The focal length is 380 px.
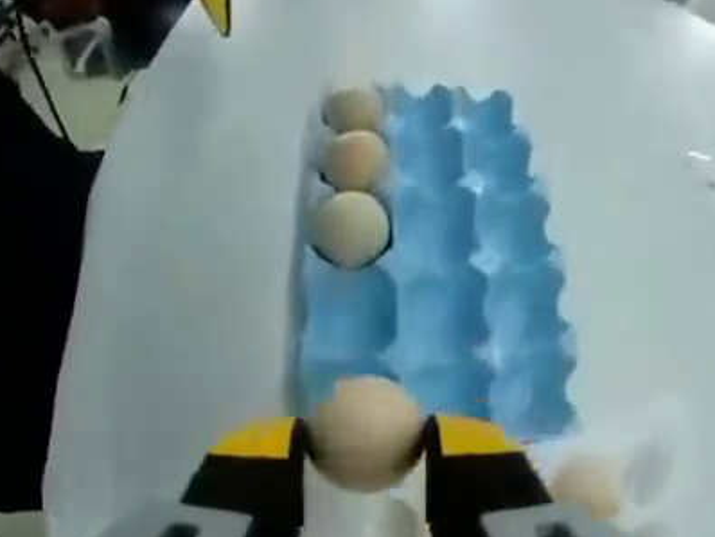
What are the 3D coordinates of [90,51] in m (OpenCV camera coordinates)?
(-0.880, -0.683, 0.846)

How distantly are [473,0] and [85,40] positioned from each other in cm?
113.9

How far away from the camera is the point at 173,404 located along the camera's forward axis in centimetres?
20.5

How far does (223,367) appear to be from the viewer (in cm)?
21.4

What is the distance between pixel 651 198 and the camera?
0.247 metres

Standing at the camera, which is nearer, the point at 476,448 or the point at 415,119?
the point at 476,448

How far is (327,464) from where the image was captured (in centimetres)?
10.4

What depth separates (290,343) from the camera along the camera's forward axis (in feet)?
0.718

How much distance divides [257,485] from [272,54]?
14.39 inches

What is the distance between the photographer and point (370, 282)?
0.200m

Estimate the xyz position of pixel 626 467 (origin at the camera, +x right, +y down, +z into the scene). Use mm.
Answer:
(147, 115, 149)

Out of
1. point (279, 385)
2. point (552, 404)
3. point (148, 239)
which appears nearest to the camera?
point (552, 404)

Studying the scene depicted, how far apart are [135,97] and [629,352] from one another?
19.32 inches

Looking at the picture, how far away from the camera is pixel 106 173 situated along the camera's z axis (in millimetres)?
278

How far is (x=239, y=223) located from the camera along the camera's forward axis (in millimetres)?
251

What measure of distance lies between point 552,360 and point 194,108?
1.118 ft

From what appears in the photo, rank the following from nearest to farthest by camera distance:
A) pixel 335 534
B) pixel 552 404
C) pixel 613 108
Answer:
pixel 335 534 → pixel 552 404 → pixel 613 108

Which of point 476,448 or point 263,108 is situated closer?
point 476,448

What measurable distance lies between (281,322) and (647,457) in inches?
9.39

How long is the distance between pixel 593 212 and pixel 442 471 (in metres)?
0.245

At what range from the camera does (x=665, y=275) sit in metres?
0.221

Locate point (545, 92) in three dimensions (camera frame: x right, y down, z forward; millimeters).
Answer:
(175, -162, 293)

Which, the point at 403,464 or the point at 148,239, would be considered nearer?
the point at 403,464
